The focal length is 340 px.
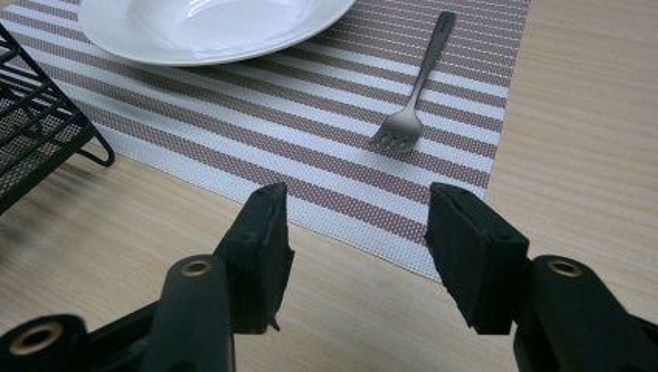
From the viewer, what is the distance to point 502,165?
7.40 inches

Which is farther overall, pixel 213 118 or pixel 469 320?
pixel 213 118

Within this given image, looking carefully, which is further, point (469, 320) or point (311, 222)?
point (311, 222)

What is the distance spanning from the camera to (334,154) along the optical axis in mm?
197

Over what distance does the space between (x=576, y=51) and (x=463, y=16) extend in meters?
0.090

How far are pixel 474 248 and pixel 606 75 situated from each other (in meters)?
0.240

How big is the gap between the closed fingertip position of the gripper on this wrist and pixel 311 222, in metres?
0.062

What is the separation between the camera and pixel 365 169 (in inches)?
7.45

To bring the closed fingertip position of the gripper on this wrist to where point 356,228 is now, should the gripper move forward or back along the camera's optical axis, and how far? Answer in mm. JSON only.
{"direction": "forward", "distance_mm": 55}

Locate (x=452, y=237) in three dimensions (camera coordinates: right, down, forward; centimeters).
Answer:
(3.2, 1.3, 8.6)

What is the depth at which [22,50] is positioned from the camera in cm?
14.2

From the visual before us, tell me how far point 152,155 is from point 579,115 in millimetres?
264

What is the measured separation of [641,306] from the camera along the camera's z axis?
0.142 metres

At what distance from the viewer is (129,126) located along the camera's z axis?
0.715ft

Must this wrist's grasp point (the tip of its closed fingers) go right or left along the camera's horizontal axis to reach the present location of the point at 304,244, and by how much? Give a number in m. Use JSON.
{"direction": "left", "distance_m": 0.020}

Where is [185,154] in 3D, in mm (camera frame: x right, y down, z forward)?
(-86, -19, 201)

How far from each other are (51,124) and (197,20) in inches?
5.74

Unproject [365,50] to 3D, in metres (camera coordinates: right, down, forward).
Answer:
(0.028, -0.103, 0.257)

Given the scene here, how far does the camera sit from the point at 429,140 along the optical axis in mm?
200

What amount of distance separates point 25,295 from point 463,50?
0.991 ft

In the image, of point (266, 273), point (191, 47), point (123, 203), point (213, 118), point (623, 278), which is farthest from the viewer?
point (191, 47)

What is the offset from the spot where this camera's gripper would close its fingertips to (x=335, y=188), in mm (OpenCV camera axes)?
(-5, -5, 70)

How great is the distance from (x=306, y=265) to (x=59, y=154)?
13.3 cm

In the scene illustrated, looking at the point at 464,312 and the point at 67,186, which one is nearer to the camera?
the point at 464,312

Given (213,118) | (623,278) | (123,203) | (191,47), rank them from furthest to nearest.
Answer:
(191,47)
(213,118)
(123,203)
(623,278)

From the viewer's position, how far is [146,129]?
215 millimetres

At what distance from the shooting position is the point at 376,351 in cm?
13.5
